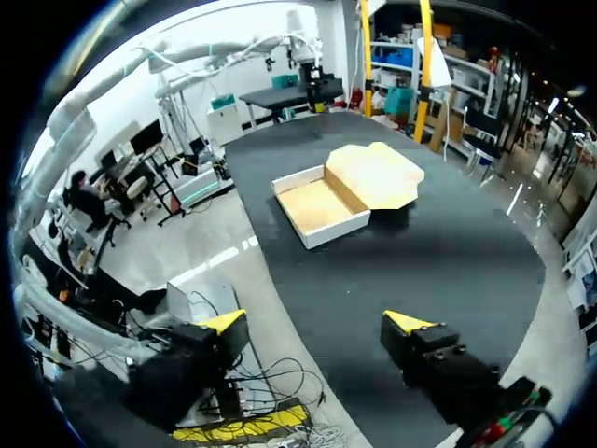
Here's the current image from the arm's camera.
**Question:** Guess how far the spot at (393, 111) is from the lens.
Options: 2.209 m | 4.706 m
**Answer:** 2.209 m

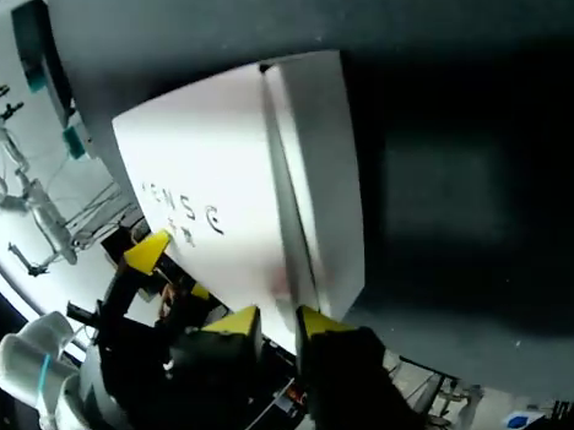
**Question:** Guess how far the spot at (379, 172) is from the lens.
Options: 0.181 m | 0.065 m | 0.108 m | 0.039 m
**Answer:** 0.108 m

